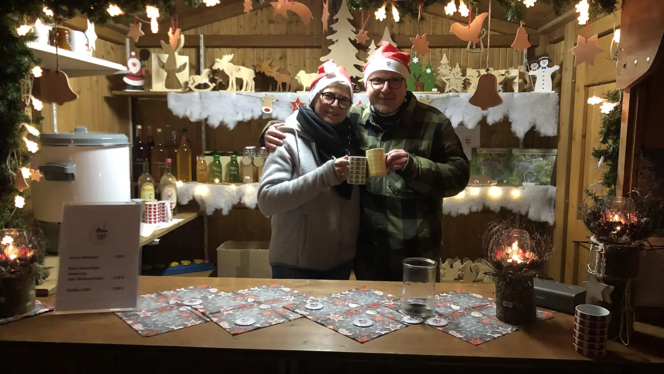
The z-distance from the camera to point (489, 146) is 3.37 metres.
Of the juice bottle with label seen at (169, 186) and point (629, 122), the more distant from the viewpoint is the juice bottle with label seen at (169, 186).
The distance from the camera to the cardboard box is 3.18 metres.
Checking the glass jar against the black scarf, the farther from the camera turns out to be the black scarf.
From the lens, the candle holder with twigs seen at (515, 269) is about 1.55 metres away.
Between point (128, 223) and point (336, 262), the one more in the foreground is point (128, 223).
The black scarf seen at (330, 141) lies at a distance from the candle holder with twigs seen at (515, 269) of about 0.74 metres.
